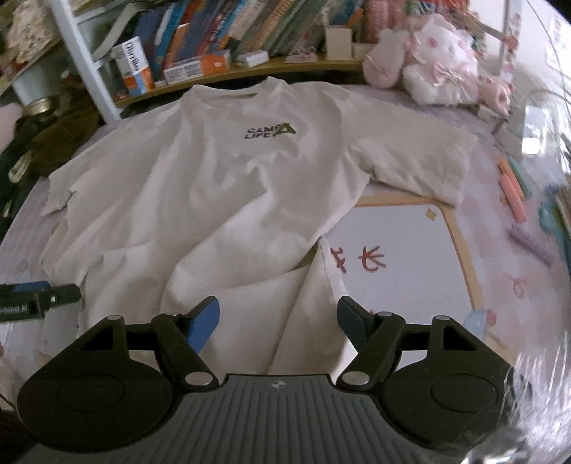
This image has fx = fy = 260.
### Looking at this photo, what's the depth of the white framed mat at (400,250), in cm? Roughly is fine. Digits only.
23

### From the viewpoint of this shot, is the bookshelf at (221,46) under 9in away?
no

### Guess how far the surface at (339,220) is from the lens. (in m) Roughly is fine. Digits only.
0.26

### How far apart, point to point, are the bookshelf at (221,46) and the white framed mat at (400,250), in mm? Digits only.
549

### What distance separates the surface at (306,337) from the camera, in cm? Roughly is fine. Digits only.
16

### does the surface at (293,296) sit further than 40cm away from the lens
no

